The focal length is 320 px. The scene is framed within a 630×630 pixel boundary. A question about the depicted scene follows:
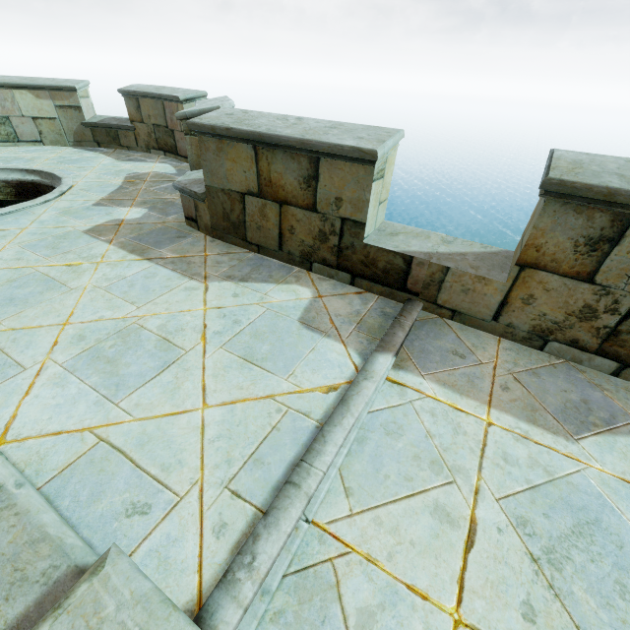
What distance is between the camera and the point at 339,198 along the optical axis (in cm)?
326

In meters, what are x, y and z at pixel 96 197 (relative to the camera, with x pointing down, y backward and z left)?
(-2.13, -5.70, 3.95)

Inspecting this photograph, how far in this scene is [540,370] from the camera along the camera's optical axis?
9.09ft

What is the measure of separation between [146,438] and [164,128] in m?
8.63

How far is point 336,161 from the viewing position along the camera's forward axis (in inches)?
121

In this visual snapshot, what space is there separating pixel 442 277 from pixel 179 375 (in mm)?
2558

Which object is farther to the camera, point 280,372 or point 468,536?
point 280,372

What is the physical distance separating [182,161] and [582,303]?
8.83m

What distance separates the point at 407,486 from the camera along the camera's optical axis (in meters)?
1.91

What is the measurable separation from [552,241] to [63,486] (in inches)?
148

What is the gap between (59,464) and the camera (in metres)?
1.91

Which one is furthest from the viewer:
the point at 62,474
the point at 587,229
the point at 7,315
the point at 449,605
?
the point at 7,315

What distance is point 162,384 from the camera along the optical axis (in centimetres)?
243

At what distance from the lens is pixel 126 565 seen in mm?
1243

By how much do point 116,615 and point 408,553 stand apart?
4.30ft

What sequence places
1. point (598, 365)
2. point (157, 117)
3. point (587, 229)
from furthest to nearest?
point (157, 117)
point (598, 365)
point (587, 229)

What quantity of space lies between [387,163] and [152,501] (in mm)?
3350

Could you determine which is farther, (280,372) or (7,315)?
(7,315)

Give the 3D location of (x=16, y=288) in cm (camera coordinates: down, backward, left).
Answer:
(-28, -333, 316)

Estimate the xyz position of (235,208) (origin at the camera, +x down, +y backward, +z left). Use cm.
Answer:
(-138, -406, 102)

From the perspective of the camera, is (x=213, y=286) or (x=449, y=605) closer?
(x=449, y=605)

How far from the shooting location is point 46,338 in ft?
9.08

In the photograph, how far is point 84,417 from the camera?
217 cm
